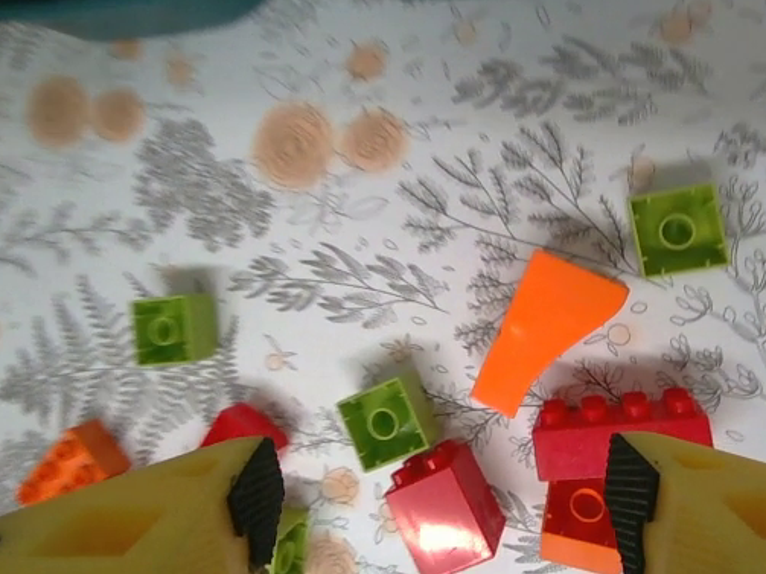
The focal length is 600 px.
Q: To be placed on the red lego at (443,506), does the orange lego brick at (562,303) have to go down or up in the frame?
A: Down
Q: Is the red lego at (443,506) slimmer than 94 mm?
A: Yes
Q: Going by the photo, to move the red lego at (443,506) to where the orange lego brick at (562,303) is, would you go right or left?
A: Right
